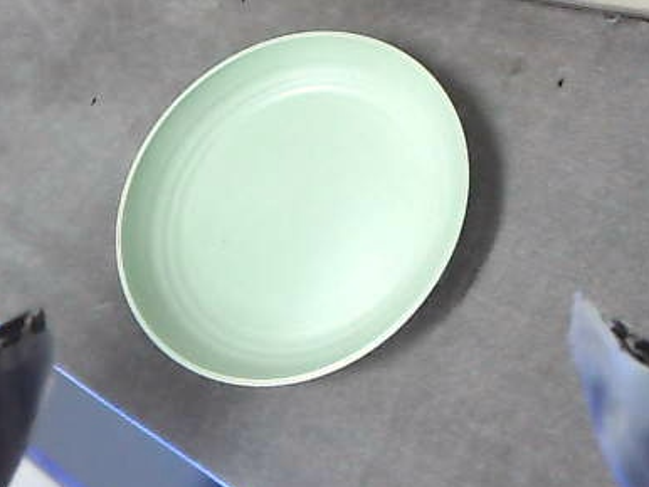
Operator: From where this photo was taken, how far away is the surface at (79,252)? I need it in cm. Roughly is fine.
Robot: Around 46 centimeters.
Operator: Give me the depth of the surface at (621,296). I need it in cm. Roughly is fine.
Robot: Around 34 centimeters.
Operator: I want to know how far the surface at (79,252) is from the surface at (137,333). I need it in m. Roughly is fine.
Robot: Around 0.07 meters.
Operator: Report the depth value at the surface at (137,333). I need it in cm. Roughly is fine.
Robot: Around 43 centimeters.
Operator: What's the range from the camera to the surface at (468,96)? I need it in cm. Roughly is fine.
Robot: Around 40 centimeters.
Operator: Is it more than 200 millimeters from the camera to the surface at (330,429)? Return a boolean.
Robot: True
